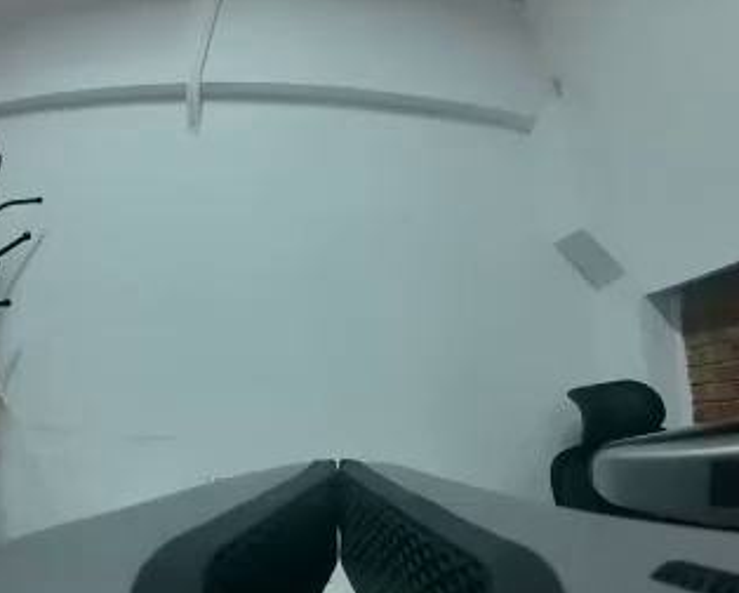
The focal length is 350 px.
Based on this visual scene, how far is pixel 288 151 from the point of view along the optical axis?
107.6 cm

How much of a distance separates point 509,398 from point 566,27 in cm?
156.5

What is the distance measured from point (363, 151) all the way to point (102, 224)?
0.866m

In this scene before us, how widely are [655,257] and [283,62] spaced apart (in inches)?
55.58

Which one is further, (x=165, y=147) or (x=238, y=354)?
(x=165, y=147)

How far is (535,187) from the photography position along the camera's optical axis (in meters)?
1.250

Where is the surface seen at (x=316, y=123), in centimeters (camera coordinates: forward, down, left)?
(112.5, -59.1, 17.3)

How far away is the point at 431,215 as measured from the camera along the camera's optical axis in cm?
112.1

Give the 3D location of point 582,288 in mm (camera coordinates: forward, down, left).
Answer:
(1181, -25, -755)

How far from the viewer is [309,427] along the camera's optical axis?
0.888m

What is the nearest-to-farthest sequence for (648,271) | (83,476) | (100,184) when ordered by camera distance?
(83,476)
(100,184)
(648,271)

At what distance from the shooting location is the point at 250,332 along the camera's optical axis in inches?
35.99

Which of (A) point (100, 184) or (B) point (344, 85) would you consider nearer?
(A) point (100, 184)

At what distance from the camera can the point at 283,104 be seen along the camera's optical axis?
1121 millimetres

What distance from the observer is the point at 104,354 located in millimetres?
810

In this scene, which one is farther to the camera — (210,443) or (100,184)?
(100,184)

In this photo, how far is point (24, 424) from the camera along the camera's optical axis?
0.704 meters

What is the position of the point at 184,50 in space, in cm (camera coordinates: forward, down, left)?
(103.3, -90.4, 66.0)

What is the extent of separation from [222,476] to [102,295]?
602mm

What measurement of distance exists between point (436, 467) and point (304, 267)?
66.7 cm

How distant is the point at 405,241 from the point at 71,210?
3.487 feet

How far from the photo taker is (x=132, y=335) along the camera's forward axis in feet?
2.759

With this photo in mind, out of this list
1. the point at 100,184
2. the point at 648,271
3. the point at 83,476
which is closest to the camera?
the point at 83,476
